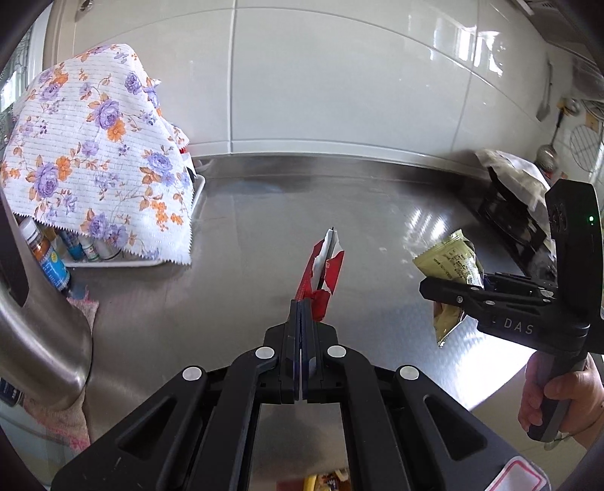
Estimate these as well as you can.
depth at the spot at column 469, row 379:
0.183 m
distance camera to the worktop at column 378, row 212:
0.418 m
depth at the red wrapper at column 321, row 270:
0.160 m
the spot at column 110, row 237 z-depth:
0.227 m
camera proximity the spot at column 277, row 345 vs the spot at column 350, row 230:
the spot at column 277, row 345
further back: the spot at column 400, row 72 or the spot at column 389, row 345:
the spot at column 400, row 72
depth to the spot at column 230, row 409:
0.049 m
